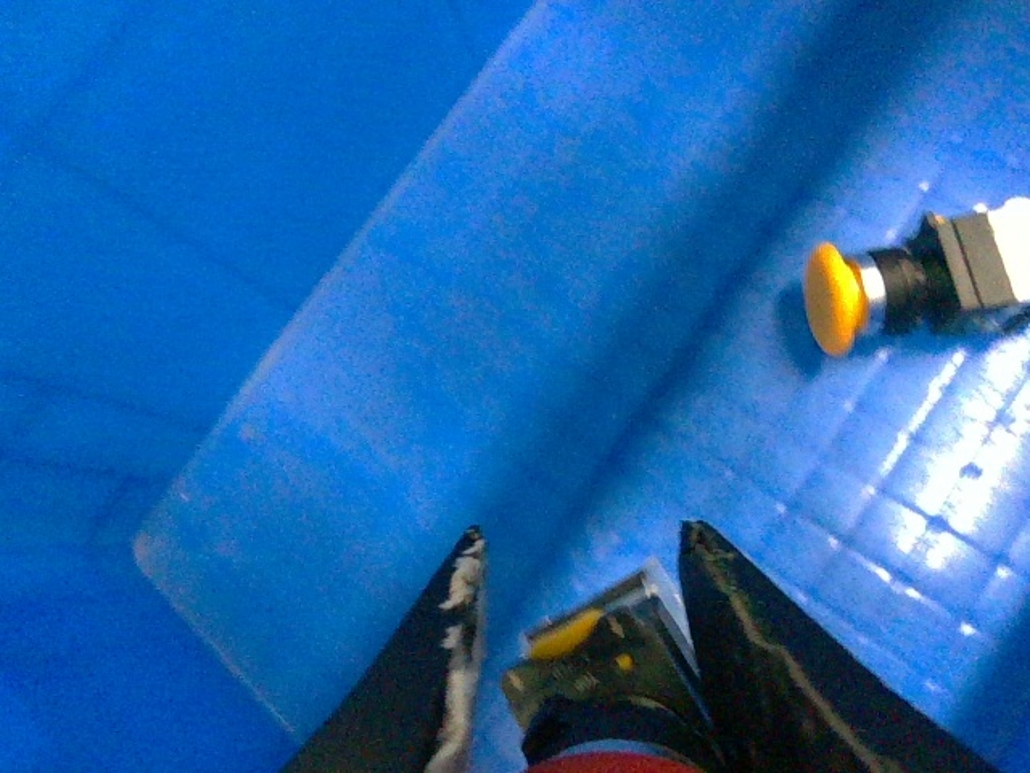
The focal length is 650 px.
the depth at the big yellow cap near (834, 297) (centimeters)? 21.1 cm
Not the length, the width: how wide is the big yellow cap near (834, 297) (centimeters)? 2.0 cm
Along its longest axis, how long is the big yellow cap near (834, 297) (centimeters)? 3.5 cm
